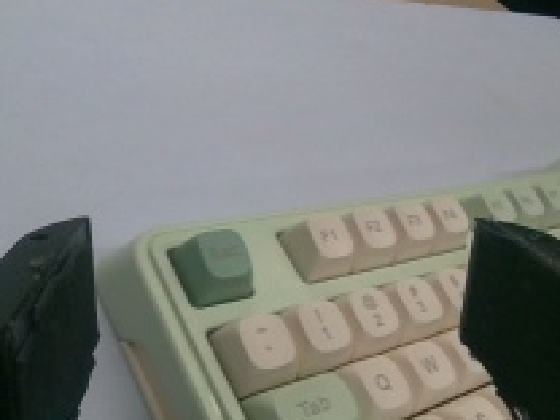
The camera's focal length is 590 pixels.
distance from camera to the surface at (76, 214)? Answer in a sentence.
Answer:
As far as I can tell, the surface at (76, 214) is 198 mm from the camera.
Along the viewing direction, how far away is the surface at (267, 33)? Answer in a sentence.
Answer:
Measured from the camera, the surface at (267, 33) is 362 mm away.
the depth at the surface at (203, 203)? Answer in a sentence.
Answer:
As far as I can tell, the surface at (203, 203) is 228 mm from the camera.
Order the surface at (60, 74) and the surface at (424, 240) by distance to the camera: which is closest? Answer in a sentence.
Answer:
Between the surface at (60, 74) and the surface at (424, 240), the one more in the foreground is the surface at (424, 240).
